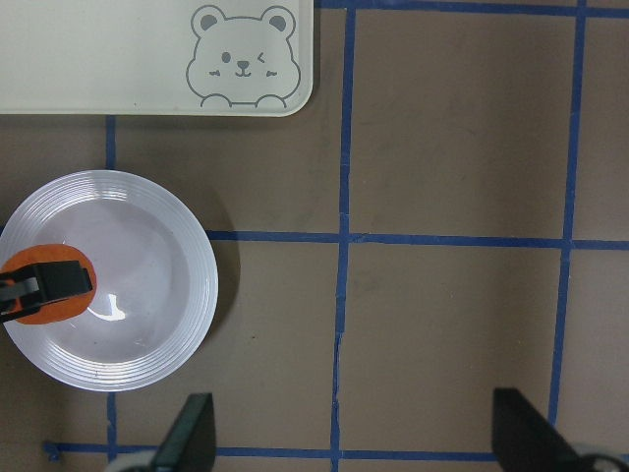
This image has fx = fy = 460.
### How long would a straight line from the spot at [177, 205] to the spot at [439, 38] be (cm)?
approx. 31.6 cm

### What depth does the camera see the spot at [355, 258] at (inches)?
approx. 19.3 in

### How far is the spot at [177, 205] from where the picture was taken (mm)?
approx. 450 mm

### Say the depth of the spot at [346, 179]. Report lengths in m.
approx. 0.483 m

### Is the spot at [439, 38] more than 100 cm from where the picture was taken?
no

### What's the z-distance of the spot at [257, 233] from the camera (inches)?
approx. 19.2 in

